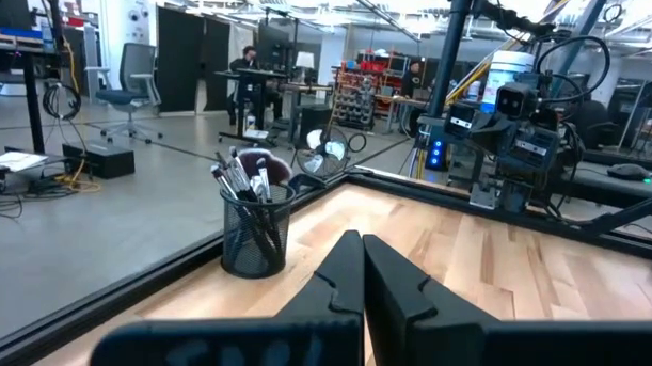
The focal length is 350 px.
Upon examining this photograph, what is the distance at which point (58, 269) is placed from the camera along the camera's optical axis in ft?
4.916

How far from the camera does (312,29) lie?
4030mm

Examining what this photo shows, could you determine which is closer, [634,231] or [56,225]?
[634,231]

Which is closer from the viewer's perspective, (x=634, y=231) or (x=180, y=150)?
(x=634, y=231)

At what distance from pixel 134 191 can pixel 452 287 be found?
226.8cm

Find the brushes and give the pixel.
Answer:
[243, 175]

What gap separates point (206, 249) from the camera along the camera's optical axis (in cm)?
36.5

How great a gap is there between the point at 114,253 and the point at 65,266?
188 mm

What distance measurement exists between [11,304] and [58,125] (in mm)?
2138

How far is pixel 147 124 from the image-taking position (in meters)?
3.503

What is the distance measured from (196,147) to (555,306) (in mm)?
3049

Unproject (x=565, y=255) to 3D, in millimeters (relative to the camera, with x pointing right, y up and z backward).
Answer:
(309, -94, -435)

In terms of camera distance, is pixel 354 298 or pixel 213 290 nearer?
pixel 354 298

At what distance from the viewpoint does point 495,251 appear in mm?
429

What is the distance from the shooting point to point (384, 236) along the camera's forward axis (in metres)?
0.432

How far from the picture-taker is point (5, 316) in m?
1.258

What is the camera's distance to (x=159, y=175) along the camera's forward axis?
2.438 meters

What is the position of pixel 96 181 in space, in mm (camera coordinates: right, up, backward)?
(-1493, 6, -2264)
